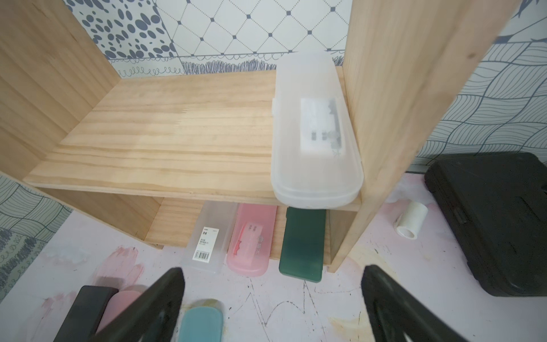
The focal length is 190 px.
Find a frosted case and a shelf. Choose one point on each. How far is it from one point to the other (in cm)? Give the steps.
Frosted case: pixel (313, 142), depth ~ 17.1 cm
Shelf: pixel (177, 132), depth ~ 23.3 cm
Difference across the image ~ 15.2 cm
Depth difference = 23.3 - 17.1 = 6.2 cm
Straight-line distance = sqrt(difference across the image**2 + depth difference**2) = sqrt(15.2**2 + 6.2**2) = 16.4 cm
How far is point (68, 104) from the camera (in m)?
0.262
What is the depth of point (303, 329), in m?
0.334
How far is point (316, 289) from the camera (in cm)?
36.5
